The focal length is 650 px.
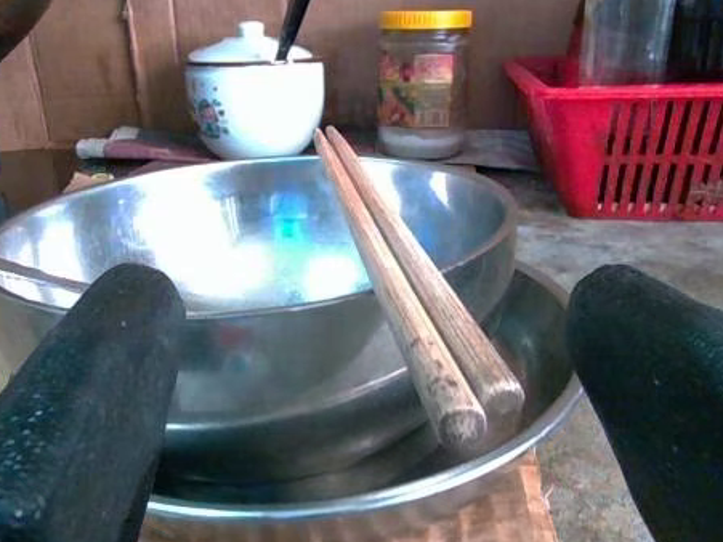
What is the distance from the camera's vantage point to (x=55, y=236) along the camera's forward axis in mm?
195

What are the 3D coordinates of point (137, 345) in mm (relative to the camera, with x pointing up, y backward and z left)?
(-9, -79, 28)

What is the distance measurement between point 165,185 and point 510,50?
43.7 centimetres

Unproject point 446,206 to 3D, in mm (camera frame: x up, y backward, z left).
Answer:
(22, -220, -28)

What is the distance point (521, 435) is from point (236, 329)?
2.60 inches

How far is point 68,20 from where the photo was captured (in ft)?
2.014

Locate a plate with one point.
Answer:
[515, 419]

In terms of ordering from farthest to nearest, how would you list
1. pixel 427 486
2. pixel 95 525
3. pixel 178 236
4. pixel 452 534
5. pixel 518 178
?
1. pixel 518 178
2. pixel 178 236
3. pixel 452 534
4. pixel 427 486
5. pixel 95 525

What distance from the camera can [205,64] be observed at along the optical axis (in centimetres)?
50.0

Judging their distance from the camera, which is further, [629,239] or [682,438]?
[629,239]

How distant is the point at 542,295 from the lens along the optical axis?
0.696 feet

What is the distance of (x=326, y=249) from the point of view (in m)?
0.226

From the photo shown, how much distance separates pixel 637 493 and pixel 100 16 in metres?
0.659

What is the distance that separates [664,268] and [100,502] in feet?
1.052

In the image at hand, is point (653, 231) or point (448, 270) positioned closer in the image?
point (448, 270)

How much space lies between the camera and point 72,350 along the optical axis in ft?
0.237

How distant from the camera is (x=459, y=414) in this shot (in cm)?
7.9

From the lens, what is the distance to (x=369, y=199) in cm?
16.3
